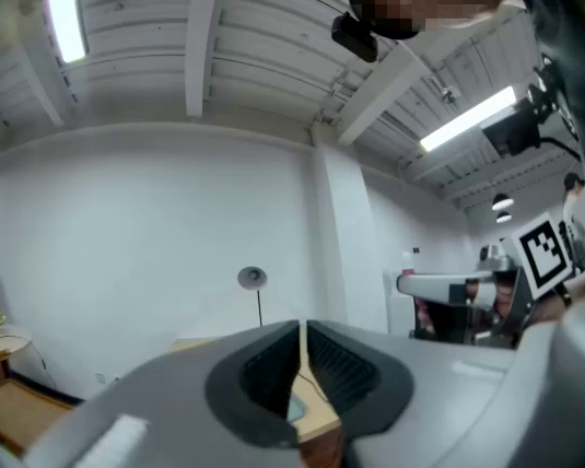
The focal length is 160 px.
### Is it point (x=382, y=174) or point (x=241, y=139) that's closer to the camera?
point (x=241, y=139)

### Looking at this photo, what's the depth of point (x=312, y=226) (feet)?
4.9

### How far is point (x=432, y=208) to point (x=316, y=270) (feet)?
9.5

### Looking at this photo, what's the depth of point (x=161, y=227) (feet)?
3.3

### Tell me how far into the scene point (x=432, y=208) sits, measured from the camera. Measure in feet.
8.5

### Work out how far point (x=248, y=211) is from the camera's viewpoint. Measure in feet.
4.2

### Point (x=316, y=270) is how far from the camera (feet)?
4.5

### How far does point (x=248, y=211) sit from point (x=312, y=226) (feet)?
1.9

